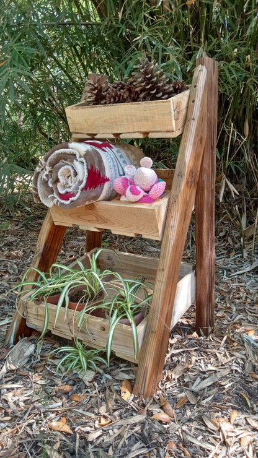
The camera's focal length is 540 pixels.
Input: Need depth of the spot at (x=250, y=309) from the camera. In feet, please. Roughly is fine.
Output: 6 ft.
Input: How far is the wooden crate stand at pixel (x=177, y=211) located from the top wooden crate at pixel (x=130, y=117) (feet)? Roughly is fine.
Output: 1 ft.
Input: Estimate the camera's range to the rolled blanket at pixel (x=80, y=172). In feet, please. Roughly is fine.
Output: 5 ft.
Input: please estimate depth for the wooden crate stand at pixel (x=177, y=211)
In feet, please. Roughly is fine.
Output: 5 ft.
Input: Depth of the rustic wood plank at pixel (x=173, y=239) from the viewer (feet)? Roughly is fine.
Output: 5 ft.
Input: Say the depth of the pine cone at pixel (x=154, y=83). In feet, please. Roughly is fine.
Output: 5 ft.
